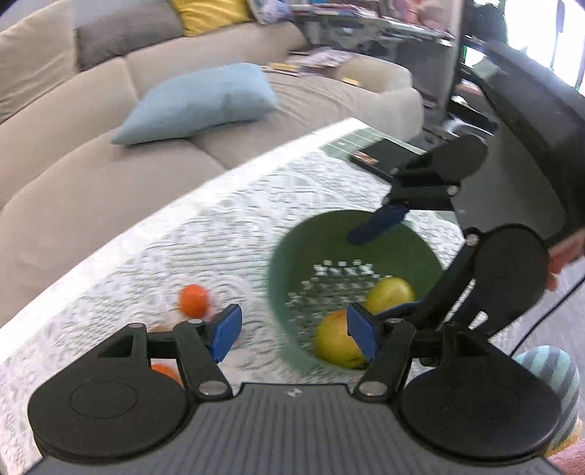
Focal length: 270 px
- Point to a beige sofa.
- (91, 146)
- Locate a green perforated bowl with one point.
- (289, 263)
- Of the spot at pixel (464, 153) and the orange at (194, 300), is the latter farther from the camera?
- yes
